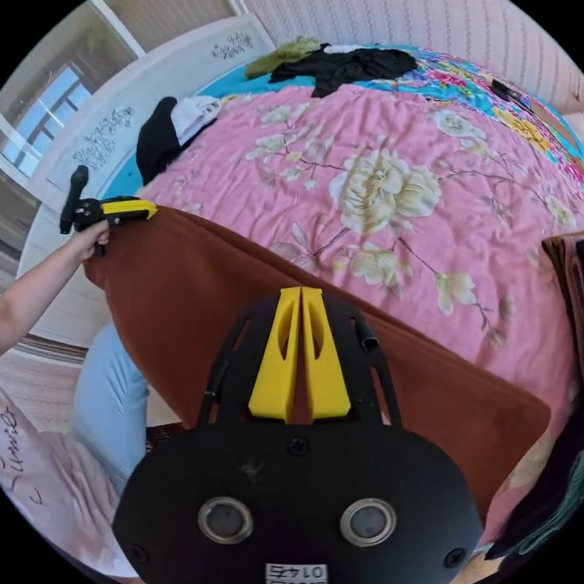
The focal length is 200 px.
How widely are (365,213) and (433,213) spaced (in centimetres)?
10.5

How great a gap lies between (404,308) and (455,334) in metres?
0.071

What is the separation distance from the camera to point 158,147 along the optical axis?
47.4 cm

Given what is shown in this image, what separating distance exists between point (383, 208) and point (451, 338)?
0.203 m

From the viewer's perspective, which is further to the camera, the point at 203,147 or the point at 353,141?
the point at 203,147

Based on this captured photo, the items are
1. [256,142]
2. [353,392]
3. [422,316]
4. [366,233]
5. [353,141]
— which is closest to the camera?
[353,392]

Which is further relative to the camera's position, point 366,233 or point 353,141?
point 353,141

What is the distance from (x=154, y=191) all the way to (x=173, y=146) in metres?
0.164

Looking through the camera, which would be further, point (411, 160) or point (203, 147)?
point (203, 147)

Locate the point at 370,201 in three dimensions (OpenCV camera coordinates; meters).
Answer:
(0.122, -0.142, 0.276)

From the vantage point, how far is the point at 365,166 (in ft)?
0.986

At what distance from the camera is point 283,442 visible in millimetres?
45

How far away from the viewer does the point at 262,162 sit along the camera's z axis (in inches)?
15.15

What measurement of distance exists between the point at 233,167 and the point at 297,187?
200mm

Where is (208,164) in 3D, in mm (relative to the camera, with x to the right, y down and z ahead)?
(-232, -345, 447)

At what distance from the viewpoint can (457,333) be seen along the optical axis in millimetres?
175

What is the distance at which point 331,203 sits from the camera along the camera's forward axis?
300 millimetres

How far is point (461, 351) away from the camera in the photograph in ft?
0.552

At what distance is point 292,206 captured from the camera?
1.061 ft

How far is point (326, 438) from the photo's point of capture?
0.046 metres

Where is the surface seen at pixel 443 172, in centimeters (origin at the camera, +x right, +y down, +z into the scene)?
(26.2, -20.8, 24.2)

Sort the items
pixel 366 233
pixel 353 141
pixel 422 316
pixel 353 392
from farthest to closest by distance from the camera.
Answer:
pixel 353 141 > pixel 366 233 > pixel 422 316 > pixel 353 392

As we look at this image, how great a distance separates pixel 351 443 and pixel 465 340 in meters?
0.222
